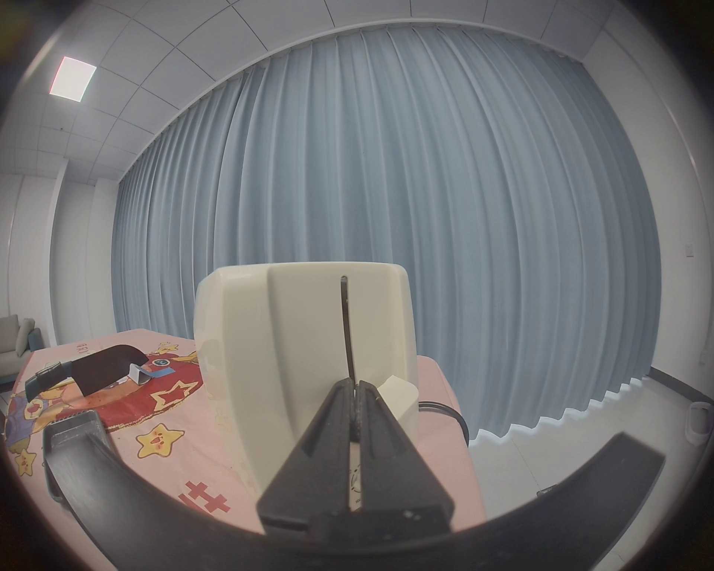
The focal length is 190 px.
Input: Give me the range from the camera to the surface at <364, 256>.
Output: Somewhere near 86.1 cm.
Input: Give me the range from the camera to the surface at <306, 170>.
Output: Somewhere near 86.9 cm.
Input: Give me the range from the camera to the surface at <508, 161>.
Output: Somewhere near 66.5 cm.
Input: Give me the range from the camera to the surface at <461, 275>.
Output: Somewhere near 77.3 cm.
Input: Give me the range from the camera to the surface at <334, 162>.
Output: Somewhere near 87.0 cm.
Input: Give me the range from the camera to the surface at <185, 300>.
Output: Somewhere near 112.5 cm.
